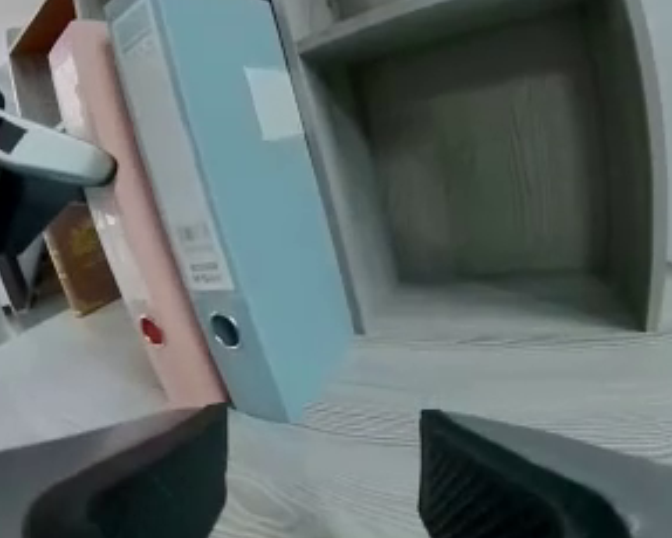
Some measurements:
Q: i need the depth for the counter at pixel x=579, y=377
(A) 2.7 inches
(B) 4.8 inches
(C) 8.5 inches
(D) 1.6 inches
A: C
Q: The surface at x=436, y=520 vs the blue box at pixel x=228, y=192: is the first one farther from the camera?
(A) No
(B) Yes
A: A
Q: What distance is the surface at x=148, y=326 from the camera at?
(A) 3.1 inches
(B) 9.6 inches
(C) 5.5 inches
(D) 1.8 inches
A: B
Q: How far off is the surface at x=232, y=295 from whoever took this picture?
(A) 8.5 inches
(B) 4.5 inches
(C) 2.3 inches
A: A
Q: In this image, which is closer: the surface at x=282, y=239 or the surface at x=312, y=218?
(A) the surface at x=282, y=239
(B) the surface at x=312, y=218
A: A
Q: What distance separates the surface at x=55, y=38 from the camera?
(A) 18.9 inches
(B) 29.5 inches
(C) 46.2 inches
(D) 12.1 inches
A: A
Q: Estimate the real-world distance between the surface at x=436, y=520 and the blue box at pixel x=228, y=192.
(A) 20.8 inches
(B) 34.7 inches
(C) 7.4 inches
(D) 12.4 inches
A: C
